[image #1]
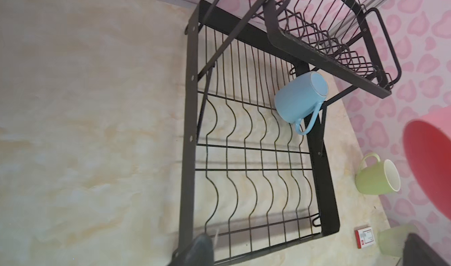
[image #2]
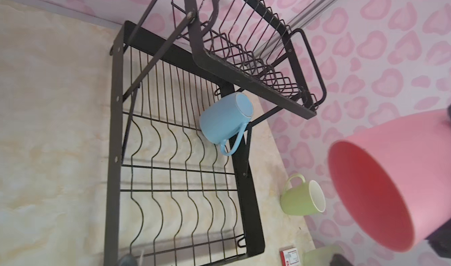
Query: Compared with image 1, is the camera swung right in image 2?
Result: yes
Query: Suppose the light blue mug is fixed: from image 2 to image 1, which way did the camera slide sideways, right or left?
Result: left
